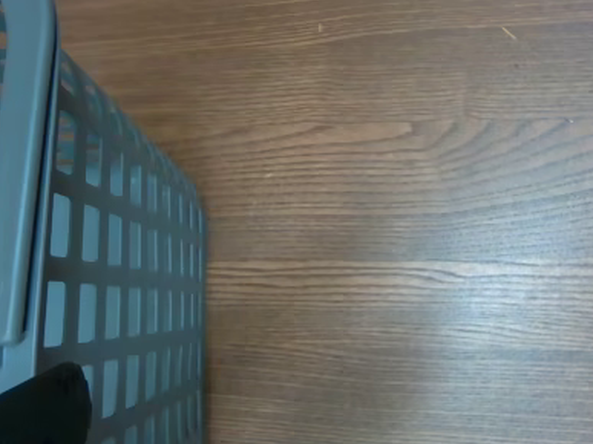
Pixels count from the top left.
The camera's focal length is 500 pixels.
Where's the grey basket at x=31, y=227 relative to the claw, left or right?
left
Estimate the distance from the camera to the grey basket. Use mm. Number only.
159
